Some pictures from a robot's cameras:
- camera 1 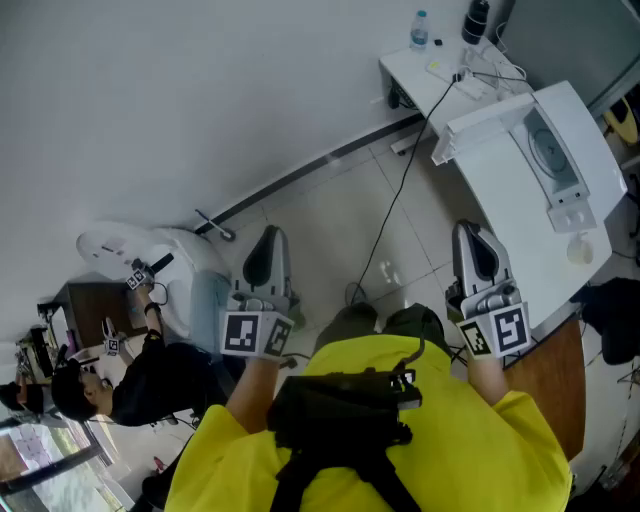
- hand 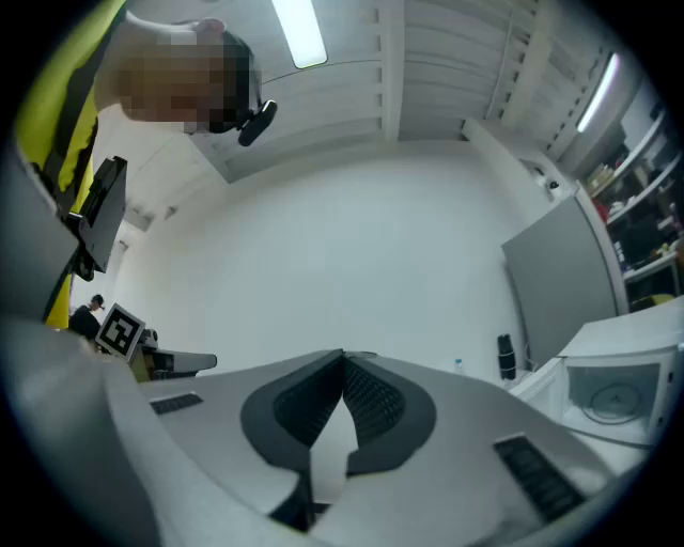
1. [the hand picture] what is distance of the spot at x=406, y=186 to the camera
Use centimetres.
111.6 centimetres
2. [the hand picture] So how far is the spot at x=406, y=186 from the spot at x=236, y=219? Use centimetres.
138.1 centimetres
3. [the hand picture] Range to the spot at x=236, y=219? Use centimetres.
115.4 centimetres
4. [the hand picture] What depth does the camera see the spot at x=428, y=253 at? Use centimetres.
91.5 centimetres
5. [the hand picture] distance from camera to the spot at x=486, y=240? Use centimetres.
91.6 centimetres
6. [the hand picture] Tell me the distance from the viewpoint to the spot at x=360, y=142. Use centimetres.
138.8 centimetres
